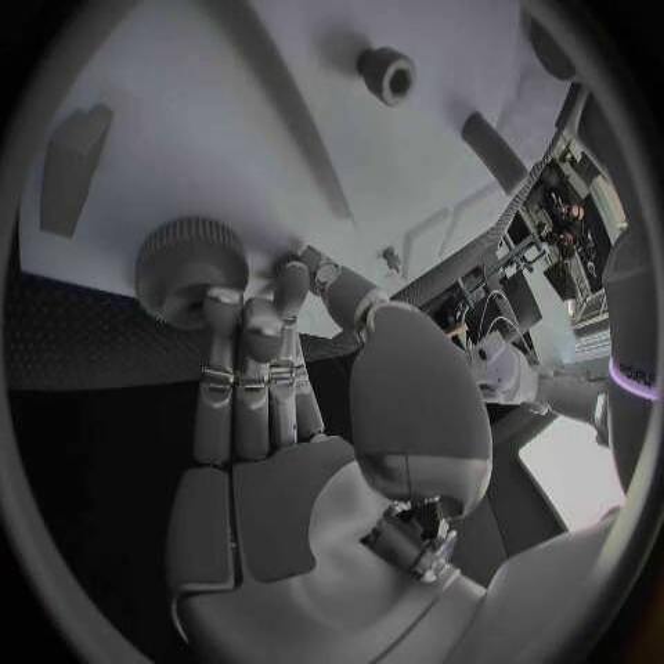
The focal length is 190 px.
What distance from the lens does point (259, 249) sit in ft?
0.334

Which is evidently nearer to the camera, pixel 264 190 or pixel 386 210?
pixel 264 190

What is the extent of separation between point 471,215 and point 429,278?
0.207 metres

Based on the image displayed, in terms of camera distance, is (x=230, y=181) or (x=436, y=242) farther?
(x=436, y=242)

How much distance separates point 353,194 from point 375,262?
0.107m

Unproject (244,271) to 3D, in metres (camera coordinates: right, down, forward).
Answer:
(-0.041, -0.024, 0.086)

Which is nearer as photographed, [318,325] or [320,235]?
[320,235]

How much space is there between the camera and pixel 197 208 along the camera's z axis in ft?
0.202

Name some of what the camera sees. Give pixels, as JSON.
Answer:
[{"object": "ring-shaped peg", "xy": [386, 72]}, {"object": "board", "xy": [249, 125]}, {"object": "block", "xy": [74, 166]}, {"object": "bar", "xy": [493, 147]}]

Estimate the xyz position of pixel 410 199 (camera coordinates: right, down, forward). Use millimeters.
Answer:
(57, -73, 109)

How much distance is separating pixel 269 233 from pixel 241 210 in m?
0.021

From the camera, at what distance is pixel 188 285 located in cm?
6.3

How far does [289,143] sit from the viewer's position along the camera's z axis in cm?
5.9

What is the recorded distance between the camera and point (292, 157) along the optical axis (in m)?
0.065

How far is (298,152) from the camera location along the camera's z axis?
6.4 centimetres

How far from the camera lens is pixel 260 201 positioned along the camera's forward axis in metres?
0.076

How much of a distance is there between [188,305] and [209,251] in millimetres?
25

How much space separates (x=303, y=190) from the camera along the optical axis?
8.2 centimetres
